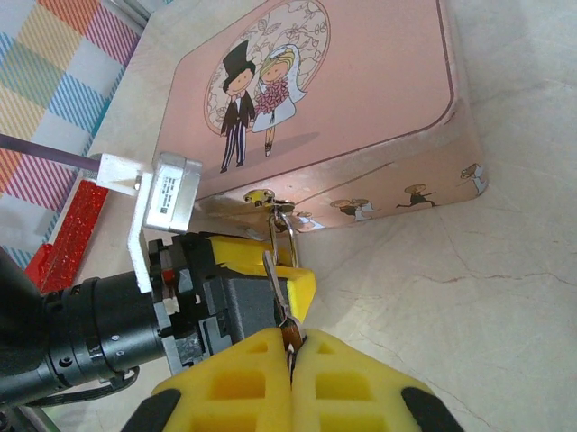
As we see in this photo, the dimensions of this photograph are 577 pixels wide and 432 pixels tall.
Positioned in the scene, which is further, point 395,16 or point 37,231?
point 37,231

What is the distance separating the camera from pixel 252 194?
0.226m

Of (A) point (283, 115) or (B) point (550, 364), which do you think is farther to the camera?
(A) point (283, 115)

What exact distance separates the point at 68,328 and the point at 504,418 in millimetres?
226

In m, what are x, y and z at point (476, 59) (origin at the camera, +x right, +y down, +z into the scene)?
(0.139, -0.114, 0.253)

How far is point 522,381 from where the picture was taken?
0.174 meters

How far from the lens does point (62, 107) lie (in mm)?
690

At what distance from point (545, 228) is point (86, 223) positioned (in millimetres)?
525

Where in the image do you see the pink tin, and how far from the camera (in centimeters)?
(361, 117), 18.7 centimeters

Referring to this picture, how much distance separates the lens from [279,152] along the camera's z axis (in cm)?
21.4

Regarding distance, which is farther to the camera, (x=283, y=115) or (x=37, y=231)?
(x=37, y=231)

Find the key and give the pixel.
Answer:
[281,301]

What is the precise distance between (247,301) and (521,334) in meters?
0.144

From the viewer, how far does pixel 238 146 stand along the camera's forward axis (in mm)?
241

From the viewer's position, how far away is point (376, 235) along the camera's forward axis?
250 millimetres

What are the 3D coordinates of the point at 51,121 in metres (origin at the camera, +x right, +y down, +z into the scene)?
(-0.449, -0.184, 0.677)

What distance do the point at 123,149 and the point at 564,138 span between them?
21.97 inches

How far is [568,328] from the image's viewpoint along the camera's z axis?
17.1 cm

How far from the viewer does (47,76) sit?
2.190 feet
